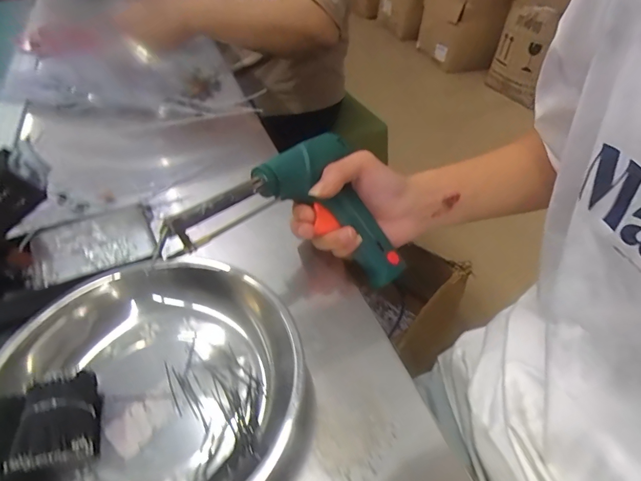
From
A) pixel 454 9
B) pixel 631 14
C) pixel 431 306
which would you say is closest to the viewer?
pixel 631 14

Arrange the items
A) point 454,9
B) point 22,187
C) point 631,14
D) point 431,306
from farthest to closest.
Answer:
point 454,9 > point 431,306 > point 22,187 > point 631,14

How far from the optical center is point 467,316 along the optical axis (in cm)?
101.8

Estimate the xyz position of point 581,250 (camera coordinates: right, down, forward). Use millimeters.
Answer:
(177, 7, 271)

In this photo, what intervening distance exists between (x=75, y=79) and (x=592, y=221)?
2.225 feet

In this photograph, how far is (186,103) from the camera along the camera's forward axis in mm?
579

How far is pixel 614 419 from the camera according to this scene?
0.270m

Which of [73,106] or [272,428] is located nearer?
[272,428]

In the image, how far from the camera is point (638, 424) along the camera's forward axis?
0.256 m

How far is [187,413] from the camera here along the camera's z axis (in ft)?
0.868

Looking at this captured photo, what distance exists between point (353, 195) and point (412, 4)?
2.650 metres

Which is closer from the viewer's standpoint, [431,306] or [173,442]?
[173,442]

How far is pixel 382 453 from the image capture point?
0.505 metres

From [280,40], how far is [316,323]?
0.465m

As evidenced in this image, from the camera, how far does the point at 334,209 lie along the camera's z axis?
34.0 cm

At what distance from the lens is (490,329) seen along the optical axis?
1.394 ft

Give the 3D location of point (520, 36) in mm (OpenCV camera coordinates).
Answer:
(936, -955, 1867)

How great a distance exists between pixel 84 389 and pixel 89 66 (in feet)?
1.726

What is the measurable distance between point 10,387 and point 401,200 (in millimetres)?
319

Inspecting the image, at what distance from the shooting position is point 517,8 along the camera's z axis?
1.823 m

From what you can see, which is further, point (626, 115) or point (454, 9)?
point (454, 9)

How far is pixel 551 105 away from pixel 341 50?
65.0 cm

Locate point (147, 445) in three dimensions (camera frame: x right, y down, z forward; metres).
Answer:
(-0.108, 0.129, 0.251)
